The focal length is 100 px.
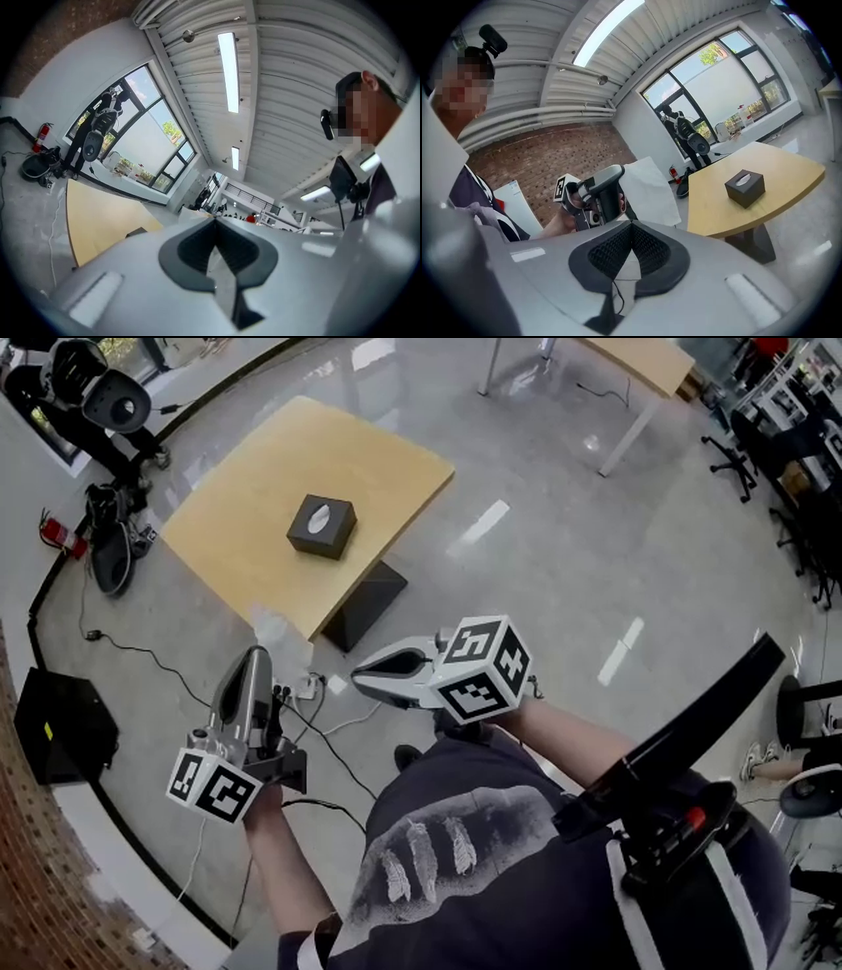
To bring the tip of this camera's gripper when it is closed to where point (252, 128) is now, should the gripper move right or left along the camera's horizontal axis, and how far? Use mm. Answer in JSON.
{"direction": "right", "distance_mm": 799}

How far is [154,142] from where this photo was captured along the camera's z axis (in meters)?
2.519

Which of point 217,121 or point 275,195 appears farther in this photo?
point 275,195

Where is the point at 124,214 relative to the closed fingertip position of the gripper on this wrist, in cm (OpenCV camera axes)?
(-52.1, 22.2, 33.3)

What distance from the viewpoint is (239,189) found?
5.325 metres

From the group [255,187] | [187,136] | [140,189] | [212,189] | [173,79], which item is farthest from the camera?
[212,189]

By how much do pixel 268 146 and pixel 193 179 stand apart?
2.746 meters

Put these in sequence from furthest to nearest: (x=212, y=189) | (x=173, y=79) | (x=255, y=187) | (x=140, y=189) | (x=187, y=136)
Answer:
1. (x=212, y=189)
2. (x=255, y=187)
3. (x=187, y=136)
4. (x=140, y=189)
5. (x=173, y=79)

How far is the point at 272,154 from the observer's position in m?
2.309

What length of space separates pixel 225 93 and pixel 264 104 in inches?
29.84

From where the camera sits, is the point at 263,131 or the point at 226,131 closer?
the point at 263,131

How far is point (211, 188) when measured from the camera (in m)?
5.042

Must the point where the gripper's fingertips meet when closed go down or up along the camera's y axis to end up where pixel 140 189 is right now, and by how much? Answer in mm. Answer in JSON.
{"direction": "down", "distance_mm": 512}

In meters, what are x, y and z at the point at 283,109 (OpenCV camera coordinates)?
(1.189, -0.972, 1.293)

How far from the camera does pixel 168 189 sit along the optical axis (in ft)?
11.871

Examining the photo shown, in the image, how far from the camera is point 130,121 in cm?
172.7

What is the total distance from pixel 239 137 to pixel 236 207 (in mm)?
4232

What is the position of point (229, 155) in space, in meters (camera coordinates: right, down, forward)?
(0.663, -0.465, 3.604)

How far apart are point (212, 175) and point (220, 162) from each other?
2.938ft

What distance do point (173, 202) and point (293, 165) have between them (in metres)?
3.995

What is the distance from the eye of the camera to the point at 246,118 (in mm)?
1881

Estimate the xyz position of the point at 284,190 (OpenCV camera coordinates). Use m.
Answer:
(2.885, 0.871, 3.322)

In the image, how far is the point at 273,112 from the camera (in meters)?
1.433

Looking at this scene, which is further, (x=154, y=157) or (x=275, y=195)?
(x=275, y=195)

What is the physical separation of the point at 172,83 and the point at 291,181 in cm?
429.9

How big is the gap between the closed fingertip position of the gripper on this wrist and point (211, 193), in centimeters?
503.8

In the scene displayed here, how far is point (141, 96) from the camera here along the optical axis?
5.531 ft
